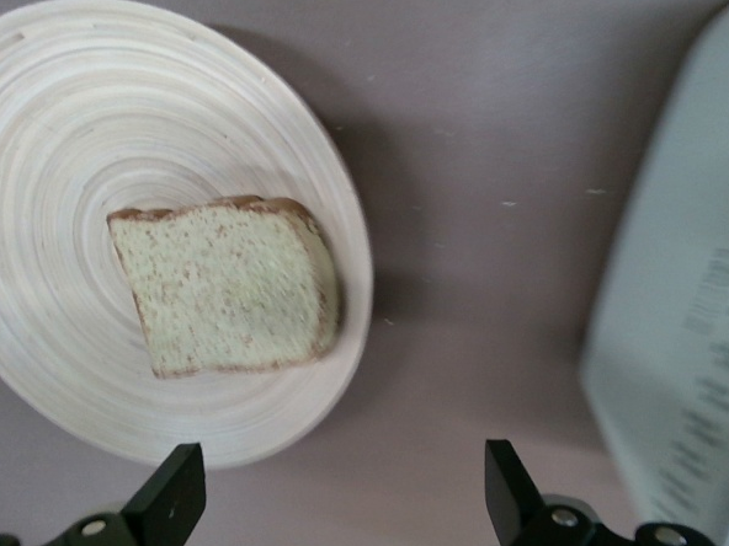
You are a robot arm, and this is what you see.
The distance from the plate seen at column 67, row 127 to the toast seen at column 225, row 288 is 14cm.
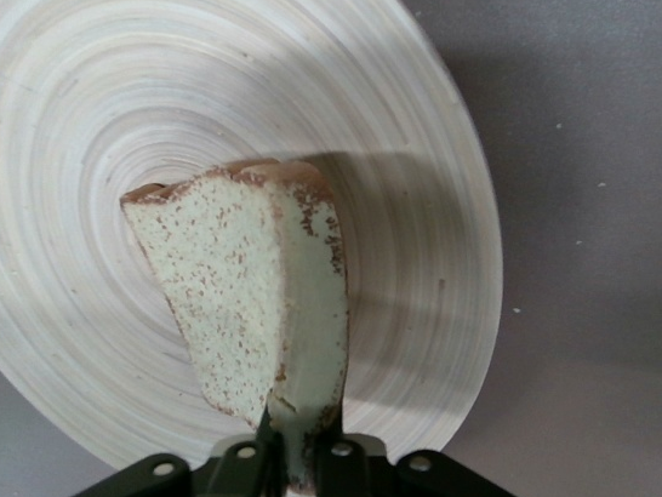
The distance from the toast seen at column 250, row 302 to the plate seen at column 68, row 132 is 15cm.
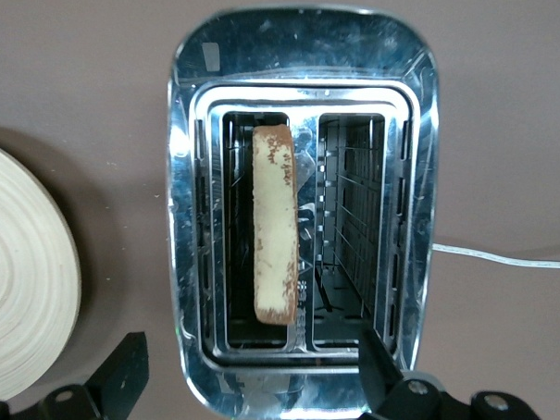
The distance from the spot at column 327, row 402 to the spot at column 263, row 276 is 12cm.
